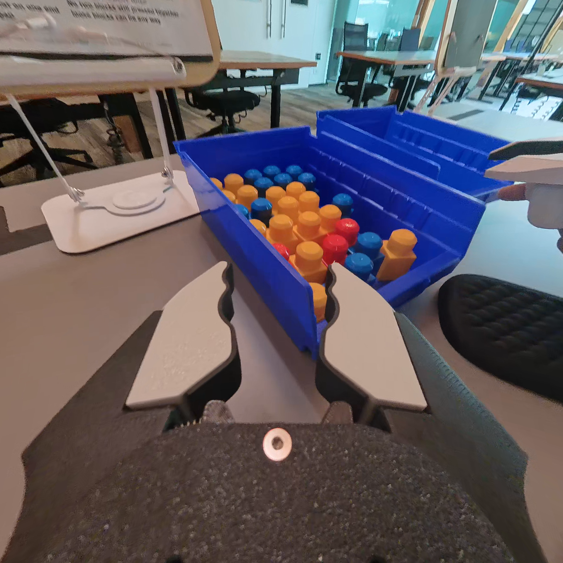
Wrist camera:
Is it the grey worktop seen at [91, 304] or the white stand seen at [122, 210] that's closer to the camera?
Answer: the grey worktop
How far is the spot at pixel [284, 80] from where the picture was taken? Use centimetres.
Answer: ~175.2 centimetres
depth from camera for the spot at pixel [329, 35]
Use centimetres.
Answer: ~491.5 centimetres
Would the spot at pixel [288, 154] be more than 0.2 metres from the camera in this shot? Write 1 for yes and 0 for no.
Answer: 1
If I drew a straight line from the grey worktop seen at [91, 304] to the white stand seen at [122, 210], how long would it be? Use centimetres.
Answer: ~17.1 centimetres
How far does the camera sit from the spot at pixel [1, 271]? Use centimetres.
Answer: ~26.6 centimetres
